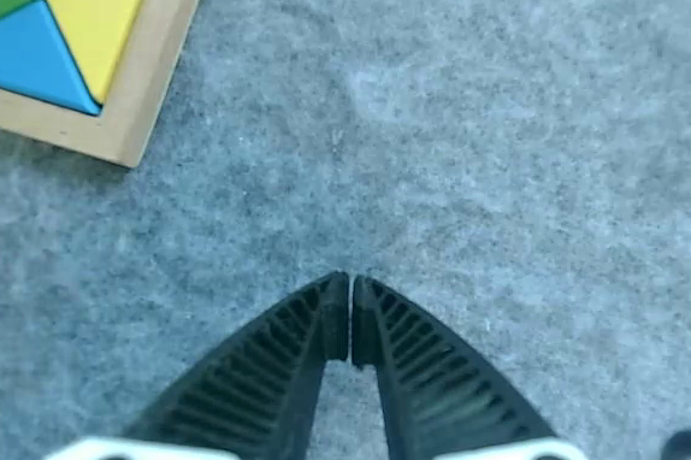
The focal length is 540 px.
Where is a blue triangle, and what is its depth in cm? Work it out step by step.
Pixel: (27, 58)
Opposite edges: (4, 88), (70, 55)
Span in the image = sqrt((70 - 4)^2 + (88 - 55)^2) = 74 px
Physical span ≈ 1.8 cm
Distance from the camera = focal length * physical span / span in the image = 540 * 1.8 / 74 = 13.1 cm
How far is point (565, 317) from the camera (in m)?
0.134
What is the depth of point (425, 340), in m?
0.101
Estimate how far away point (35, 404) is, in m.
0.132
